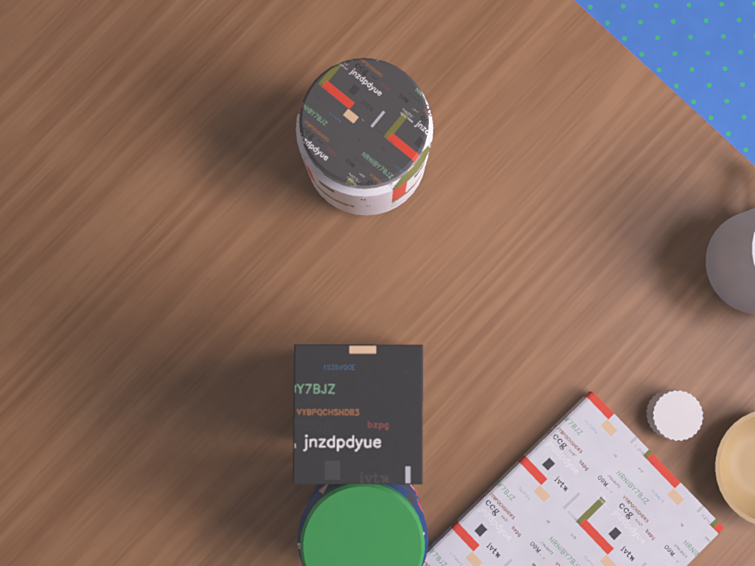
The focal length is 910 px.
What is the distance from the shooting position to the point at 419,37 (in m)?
0.67

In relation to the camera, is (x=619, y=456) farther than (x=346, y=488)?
Yes

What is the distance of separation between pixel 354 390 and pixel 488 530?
0.23 meters

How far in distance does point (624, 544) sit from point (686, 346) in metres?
0.15

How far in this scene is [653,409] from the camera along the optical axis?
2.074 feet

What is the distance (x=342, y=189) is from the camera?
1.863 feet

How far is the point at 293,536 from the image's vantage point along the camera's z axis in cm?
64.0

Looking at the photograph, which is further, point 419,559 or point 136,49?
point 136,49

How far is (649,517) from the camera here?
0.63 meters

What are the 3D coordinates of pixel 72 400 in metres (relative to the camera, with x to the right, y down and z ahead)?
(-0.217, 0.084, 0.647)

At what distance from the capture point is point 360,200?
585 millimetres

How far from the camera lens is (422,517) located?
55.9cm

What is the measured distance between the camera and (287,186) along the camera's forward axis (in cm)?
65.8

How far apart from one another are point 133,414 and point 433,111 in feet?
1.01

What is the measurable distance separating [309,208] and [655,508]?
32.2cm

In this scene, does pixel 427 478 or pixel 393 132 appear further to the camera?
pixel 427 478

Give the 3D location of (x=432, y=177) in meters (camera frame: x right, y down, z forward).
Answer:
(0.040, -0.077, 0.658)
